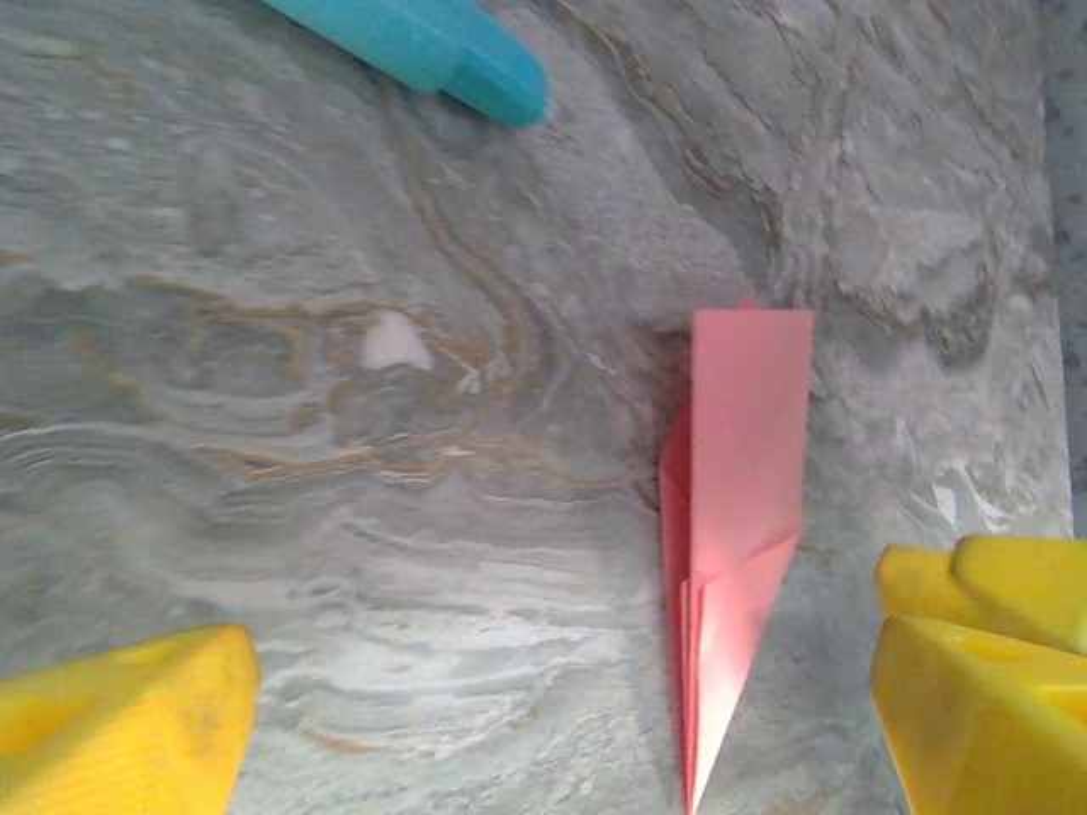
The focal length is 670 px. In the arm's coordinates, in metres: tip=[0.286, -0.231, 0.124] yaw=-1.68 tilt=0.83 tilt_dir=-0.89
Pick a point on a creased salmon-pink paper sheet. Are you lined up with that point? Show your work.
Creased salmon-pink paper sheet: pixel (734, 449)
Where the gripper would land if lowered straight down: (312, 572)
Gap right in the picture ≈ 0.156 m
Gap up in the picture ≈ 0.037 m
Picture right, in the arm's axes = (cos(yaw), sin(yaw)) = (cos(-1.68), sin(-1.68)) = (-0.109, -0.994)
Picture up, in the arm's axes = (-sin(yaw), cos(yaw)) = (0.994, -0.109)
Move = gap right · picture right + gap up · picture up = 0.156 · (-0.109, -0.994) + 0.037 · (0.994, -0.109) = (0.020, -0.159) m
Goal = tip + move = (0.286, -0.231) + (0.020, -0.159) = (0.306, -0.390) m
Distance to move = √(0.020² + (-0.159)²) = 0.160 m
Lined up (within 0.02 m)? 0.160 ≥ 0.02, so no
